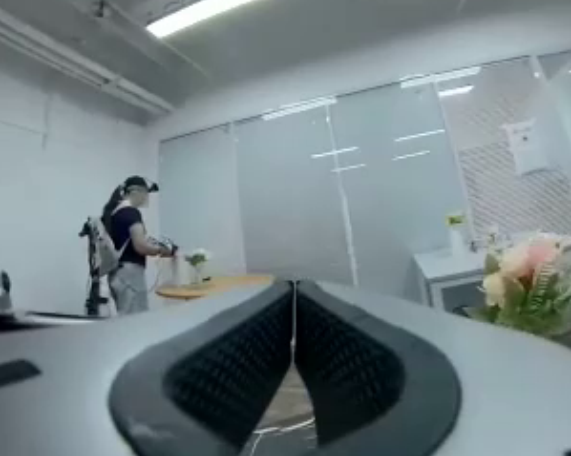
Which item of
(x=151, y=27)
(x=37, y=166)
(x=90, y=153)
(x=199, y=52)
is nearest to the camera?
(x=151, y=27)

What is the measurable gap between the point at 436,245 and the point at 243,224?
189.0 cm

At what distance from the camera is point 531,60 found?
1.945 m

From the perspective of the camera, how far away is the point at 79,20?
214.6 cm

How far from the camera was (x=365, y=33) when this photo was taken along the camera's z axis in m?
2.498

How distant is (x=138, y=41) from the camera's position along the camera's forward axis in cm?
267.5

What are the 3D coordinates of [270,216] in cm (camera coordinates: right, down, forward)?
(-15.6, -11.2, 295.2)

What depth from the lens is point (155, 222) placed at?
3424mm

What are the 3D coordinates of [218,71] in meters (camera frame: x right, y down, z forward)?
(-0.856, -1.881, 3.123)

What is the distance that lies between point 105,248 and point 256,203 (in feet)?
5.016

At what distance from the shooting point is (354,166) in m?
2.640

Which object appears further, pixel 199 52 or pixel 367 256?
pixel 199 52

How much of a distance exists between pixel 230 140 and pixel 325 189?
1237mm

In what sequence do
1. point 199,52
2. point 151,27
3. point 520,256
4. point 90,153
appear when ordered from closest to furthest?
point 520,256
point 151,27
point 90,153
point 199,52

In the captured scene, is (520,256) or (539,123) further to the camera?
(539,123)

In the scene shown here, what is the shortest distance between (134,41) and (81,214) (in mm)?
2040

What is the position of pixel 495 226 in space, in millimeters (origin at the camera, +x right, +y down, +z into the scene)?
(1834, 76, 2227)

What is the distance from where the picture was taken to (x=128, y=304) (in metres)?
1.964

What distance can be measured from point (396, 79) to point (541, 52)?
159.2 cm

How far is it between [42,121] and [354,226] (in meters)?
3.192

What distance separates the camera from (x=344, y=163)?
2669 mm

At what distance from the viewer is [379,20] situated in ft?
7.976

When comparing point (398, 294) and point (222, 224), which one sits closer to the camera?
point (398, 294)
